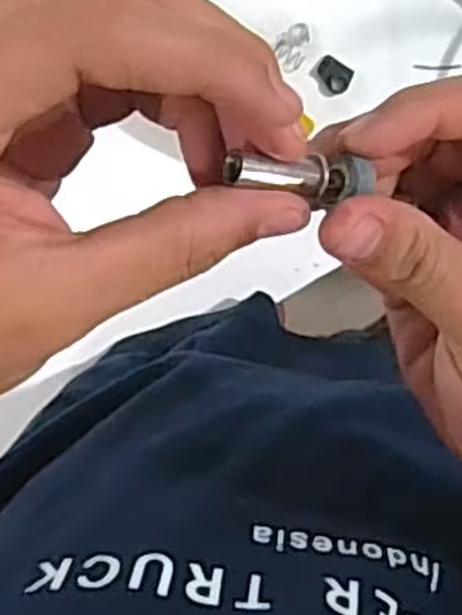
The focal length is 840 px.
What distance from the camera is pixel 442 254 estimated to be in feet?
0.733

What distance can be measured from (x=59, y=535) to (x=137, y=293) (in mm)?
136

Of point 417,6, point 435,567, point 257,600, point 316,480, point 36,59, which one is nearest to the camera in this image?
point 36,59

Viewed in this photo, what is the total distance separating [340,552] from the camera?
307 millimetres

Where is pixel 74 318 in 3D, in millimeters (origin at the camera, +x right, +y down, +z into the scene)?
(-37, 2, 205)

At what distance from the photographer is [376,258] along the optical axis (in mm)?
220

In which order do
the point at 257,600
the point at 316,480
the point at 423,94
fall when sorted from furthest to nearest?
the point at 316,480
the point at 257,600
the point at 423,94

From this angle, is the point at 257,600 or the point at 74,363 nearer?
the point at 257,600

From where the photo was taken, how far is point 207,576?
288mm

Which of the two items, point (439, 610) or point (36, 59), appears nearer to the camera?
point (36, 59)

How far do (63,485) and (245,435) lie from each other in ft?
0.250

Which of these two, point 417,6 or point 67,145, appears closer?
point 67,145

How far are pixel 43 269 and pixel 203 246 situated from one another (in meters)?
0.037

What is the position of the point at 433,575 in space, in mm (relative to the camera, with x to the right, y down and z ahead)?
(71, 92, 307)

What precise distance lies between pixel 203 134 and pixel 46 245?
51mm

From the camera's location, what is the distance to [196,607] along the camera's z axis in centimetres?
27.6

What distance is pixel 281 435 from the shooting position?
1.230 feet

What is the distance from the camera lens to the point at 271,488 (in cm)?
33.7

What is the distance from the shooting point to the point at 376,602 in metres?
0.287

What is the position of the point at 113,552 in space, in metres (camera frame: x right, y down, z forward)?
(-0.037, 0.078, 0.294)

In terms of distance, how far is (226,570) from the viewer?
29.2 centimetres
